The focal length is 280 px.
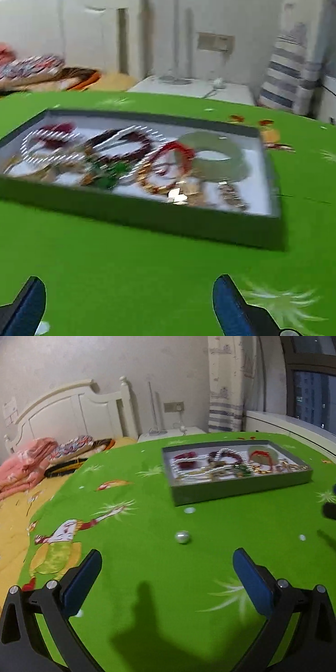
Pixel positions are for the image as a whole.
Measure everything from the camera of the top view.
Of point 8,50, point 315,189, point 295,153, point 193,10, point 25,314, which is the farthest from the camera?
point 8,50

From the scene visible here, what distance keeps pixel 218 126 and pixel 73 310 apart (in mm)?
262

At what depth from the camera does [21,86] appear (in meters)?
1.024

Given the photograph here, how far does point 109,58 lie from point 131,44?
0.145 m

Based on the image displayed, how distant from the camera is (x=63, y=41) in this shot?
4.453 ft

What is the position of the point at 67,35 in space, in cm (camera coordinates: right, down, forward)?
(-51.6, -74.7, 133.7)

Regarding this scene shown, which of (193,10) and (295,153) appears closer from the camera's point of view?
(295,153)

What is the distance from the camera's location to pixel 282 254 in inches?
7.79

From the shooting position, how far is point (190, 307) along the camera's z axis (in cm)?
15.7

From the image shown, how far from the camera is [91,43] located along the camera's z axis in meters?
1.342

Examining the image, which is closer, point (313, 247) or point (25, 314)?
point (25, 314)

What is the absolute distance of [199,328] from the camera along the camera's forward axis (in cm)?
14.4

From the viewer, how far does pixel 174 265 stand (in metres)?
0.185

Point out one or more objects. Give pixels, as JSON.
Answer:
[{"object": "pale green bangle", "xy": [220, 155]}]

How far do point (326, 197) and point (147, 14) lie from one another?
129.5 centimetres

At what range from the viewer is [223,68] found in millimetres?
1322

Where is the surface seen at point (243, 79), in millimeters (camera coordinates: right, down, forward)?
(385, -449, 1323)

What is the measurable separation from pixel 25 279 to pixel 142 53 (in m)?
1.347
